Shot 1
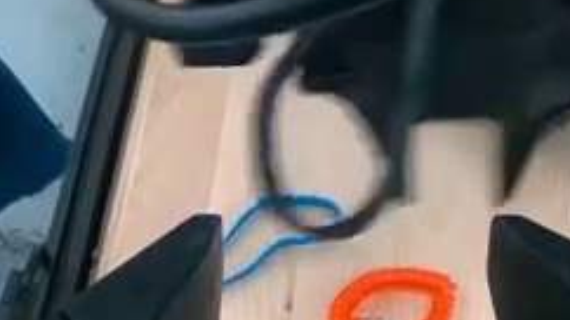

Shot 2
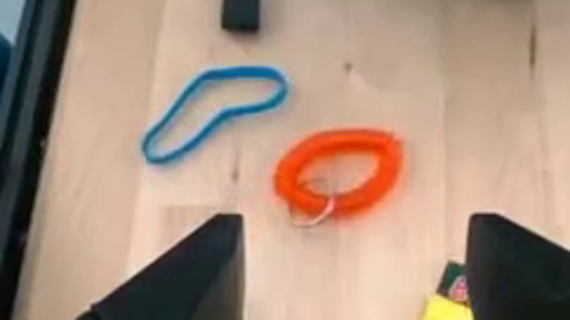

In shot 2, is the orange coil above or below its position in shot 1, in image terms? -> above
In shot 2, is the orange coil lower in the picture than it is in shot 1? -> no
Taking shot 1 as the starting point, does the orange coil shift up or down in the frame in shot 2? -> up
